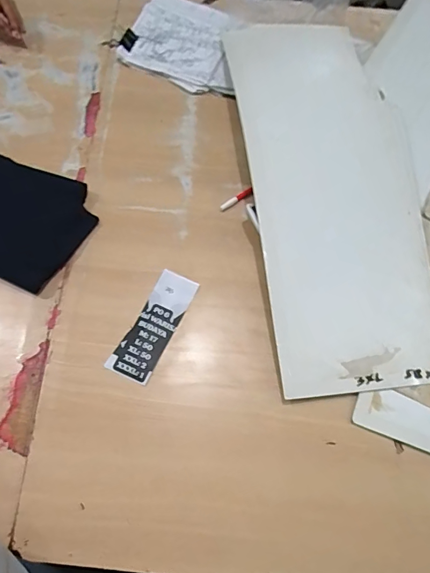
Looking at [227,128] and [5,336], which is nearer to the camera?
[5,336]

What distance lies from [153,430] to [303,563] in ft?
0.982

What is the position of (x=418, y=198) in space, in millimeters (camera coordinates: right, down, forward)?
(362, -143, 791)

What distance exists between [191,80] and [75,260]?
0.452m

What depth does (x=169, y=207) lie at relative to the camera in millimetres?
791

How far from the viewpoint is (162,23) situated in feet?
3.124

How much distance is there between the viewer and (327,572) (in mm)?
528

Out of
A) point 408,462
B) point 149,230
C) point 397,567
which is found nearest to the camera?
point 397,567

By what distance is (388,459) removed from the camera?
24.26 inches

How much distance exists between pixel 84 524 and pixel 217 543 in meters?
0.203

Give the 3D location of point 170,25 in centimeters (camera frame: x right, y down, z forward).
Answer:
(-10.2, -53.2, 95.2)

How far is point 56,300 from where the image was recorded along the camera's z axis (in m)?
0.682

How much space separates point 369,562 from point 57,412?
534 millimetres

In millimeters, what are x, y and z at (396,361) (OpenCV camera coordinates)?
(300, 133, 673)

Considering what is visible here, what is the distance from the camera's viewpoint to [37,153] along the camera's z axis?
803 mm

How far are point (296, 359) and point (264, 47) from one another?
63.9 centimetres

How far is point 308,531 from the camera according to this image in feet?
1.806

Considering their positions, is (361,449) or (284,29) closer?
(361,449)

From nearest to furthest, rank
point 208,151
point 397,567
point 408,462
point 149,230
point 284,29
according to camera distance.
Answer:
point 397,567
point 408,462
point 149,230
point 208,151
point 284,29

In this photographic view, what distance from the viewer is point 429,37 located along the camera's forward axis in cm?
99.5

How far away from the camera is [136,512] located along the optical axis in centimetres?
53.9

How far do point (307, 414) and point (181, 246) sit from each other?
0.372 metres

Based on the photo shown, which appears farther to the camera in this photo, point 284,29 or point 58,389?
point 284,29
